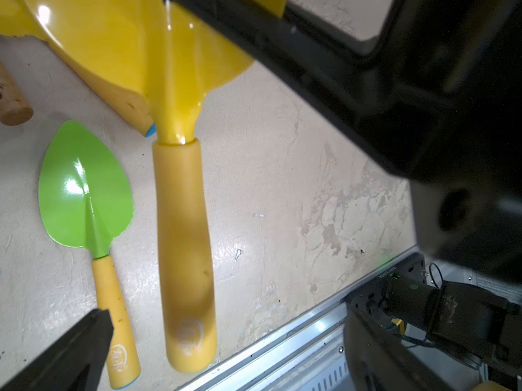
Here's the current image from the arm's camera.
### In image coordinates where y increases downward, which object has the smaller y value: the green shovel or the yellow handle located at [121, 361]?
The green shovel.

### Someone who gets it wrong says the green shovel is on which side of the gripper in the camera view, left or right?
Right.

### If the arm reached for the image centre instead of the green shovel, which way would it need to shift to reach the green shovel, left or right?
Left.

